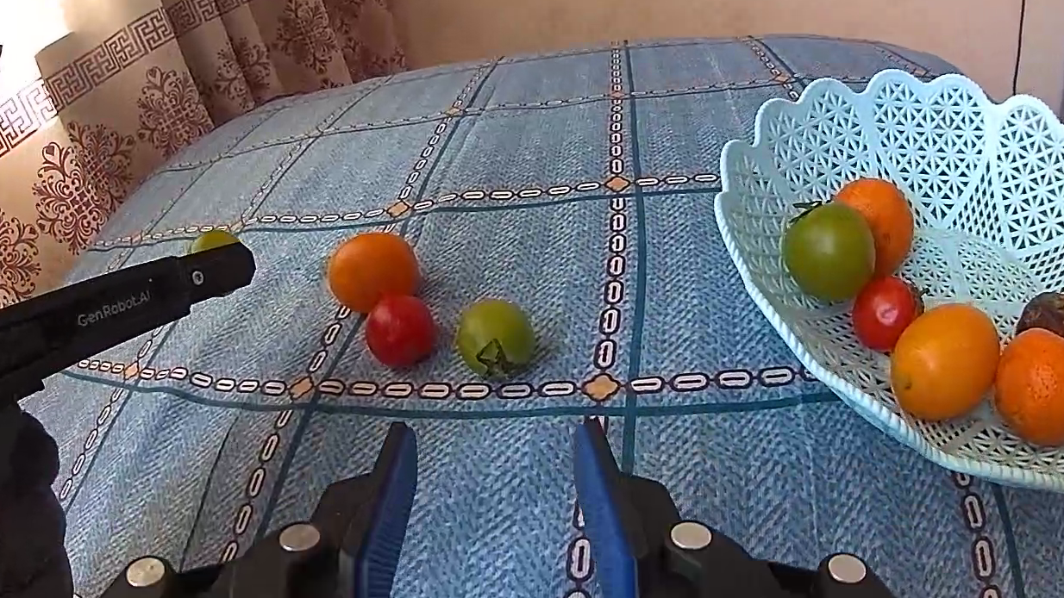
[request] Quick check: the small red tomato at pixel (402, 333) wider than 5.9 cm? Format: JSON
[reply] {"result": false}
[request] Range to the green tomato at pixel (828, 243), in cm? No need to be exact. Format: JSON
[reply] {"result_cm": 16}
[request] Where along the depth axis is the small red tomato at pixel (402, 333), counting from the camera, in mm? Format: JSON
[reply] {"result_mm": 208}
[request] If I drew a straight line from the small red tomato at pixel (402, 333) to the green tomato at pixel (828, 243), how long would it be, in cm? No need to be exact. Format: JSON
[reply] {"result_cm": 16}
